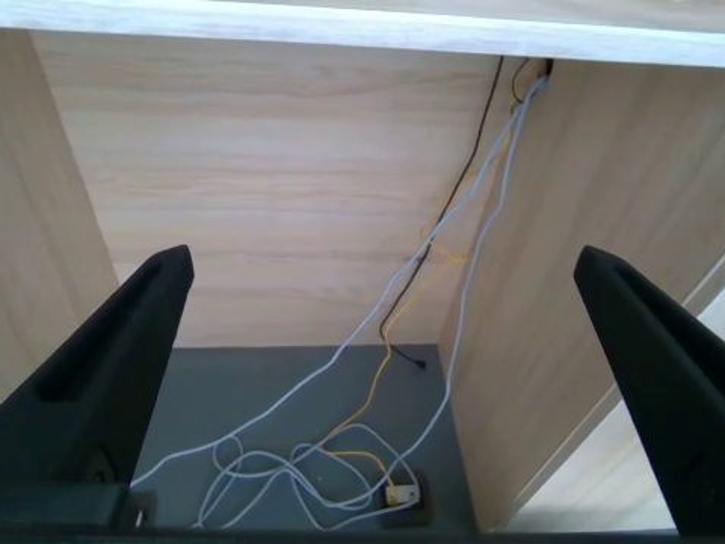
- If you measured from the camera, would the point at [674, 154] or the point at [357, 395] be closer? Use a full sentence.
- In this photo, of the point at [674, 154] and the point at [357, 395], the one closer to the camera is the point at [674, 154].
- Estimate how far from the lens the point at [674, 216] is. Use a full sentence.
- From the lens, the point at [674, 216] is about 53.4 cm away.
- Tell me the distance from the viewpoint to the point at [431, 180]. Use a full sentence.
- The depth of the point at [431, 180] is 94.8 cm.
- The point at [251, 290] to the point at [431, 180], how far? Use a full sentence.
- The point at [431, 180] lies at a distance from the point at [251, 290] of about 44.6 cm.
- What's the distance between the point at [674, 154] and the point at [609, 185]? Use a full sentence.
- The direct distance between the point at [674, 154] and the point at [609, 185] works out to 10.3 cm.
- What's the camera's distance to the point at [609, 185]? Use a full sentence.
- The camera sees the point at [609, 185] at a depth of 63.5 cm.
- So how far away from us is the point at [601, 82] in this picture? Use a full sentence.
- The point at [601, 82] sits 65.6 cm from the camera.
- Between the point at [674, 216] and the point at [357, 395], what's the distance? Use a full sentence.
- The estimated distance from the point at [357, 395] to the point at [674, 216] is 79.4 cm.
